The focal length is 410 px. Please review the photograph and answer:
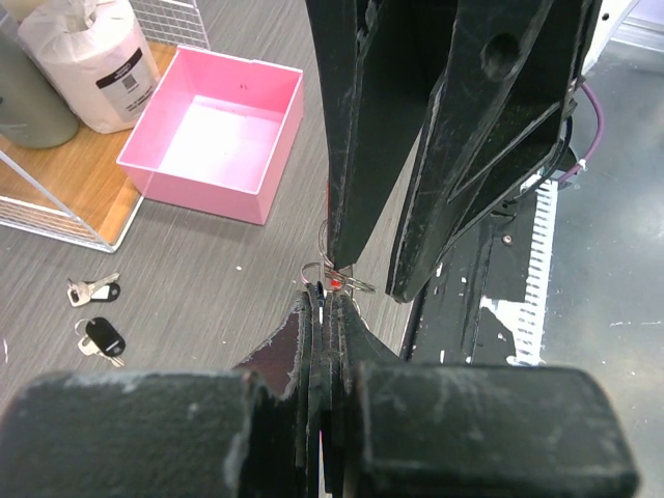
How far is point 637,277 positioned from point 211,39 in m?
0.624

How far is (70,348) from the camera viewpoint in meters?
0.402

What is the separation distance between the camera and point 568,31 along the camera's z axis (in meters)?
0.104

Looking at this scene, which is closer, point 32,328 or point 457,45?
point 457,45

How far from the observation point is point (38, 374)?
0.391 m

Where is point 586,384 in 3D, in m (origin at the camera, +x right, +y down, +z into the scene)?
(0.022, 0.011, 0.034)

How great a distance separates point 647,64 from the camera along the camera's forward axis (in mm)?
585

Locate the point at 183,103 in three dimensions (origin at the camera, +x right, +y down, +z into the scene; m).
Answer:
(-0.185, -0.183, 0.500)

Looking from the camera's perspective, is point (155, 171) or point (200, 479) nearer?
point (200, 479)

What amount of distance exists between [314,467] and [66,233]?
1.541 ft

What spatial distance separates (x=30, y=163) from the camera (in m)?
0.467

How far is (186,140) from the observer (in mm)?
499

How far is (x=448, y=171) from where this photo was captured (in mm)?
112

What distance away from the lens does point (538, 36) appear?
0.109 metres

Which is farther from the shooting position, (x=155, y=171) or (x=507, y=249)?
(x=507, y=249)

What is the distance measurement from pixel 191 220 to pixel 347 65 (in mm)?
381

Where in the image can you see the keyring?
(334, 278)
